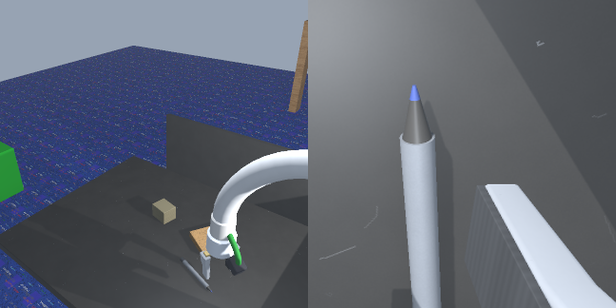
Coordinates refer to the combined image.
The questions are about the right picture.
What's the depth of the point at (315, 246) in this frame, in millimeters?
I'd estimate 168 mm.

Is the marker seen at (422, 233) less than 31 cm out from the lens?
yes

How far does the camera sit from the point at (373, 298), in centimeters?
It's about 18.9 cm away.

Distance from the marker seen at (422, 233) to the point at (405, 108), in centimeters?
approx 4.7 cm

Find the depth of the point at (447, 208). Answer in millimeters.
That's 174 mm.

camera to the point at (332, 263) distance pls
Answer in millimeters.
It's roughly 175 mm from the lens.

